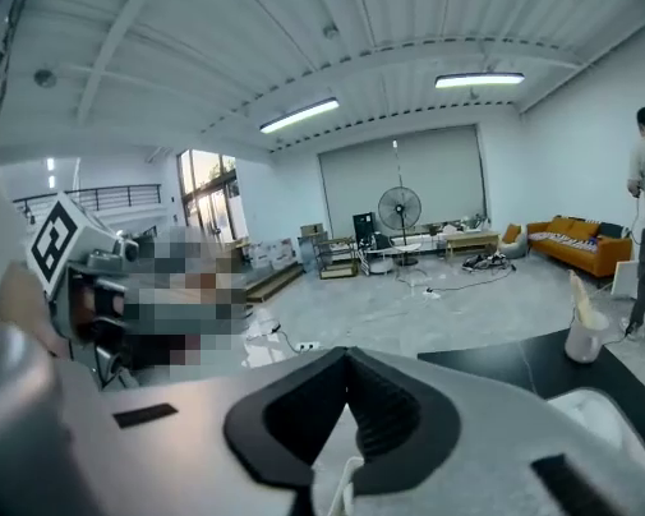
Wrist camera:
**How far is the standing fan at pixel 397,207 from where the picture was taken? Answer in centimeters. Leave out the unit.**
329.9

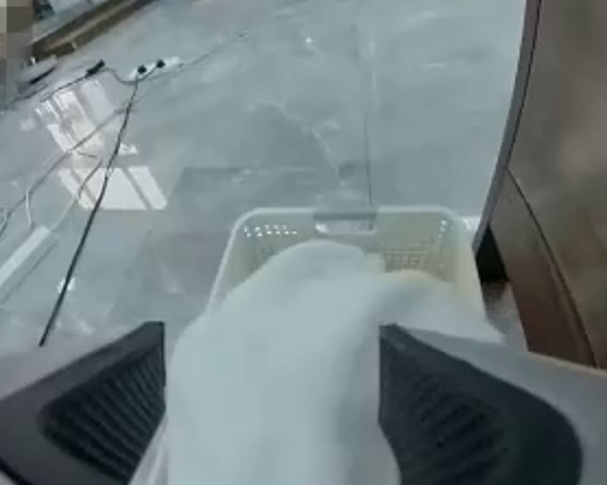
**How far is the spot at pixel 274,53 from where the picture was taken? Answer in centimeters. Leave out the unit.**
104.7

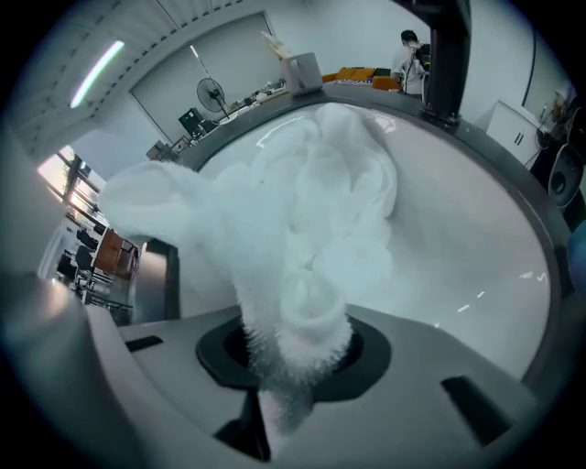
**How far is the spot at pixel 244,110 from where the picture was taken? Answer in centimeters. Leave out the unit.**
273.6

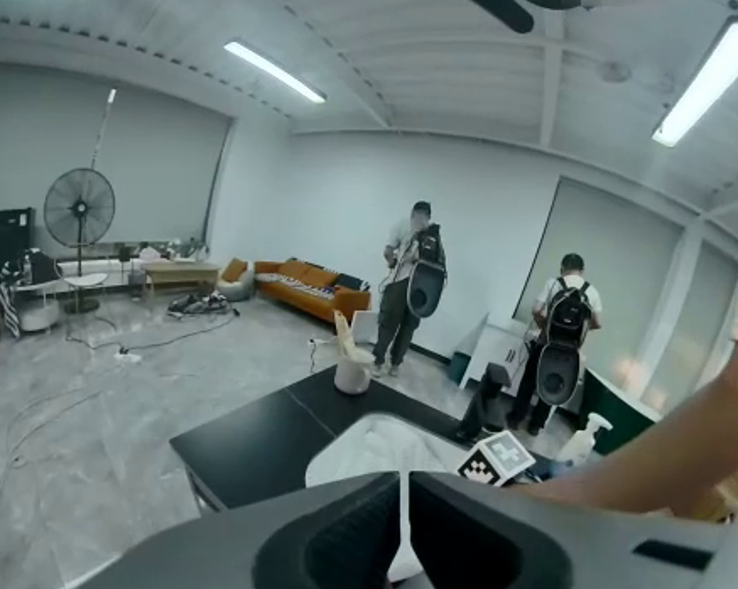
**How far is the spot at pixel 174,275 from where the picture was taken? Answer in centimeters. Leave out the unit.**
266.5

